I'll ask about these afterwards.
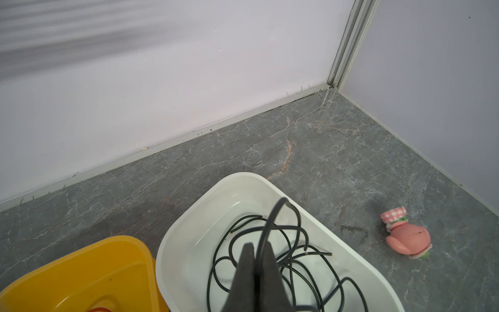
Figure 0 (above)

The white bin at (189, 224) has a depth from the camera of 23.1 cm.
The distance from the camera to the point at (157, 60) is 29.6 cm.
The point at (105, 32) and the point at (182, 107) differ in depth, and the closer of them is the point at (105, 32).
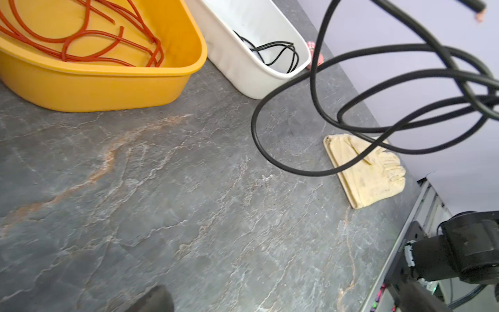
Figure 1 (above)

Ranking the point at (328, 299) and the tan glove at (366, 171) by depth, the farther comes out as the tan glove at (366, 171).
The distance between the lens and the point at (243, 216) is 26.1 cm.
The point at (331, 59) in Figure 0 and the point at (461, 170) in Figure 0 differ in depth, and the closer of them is the point at (461, 170) in Figure 0.
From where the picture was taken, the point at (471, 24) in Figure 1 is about 46.2 cm away.
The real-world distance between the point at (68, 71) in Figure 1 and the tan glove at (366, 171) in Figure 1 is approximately 43.5 cm.
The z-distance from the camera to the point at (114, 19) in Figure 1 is 30.0 cm.
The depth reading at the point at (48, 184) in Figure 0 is 33.8 cm.
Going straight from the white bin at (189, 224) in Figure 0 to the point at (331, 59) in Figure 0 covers 51.4 cm.
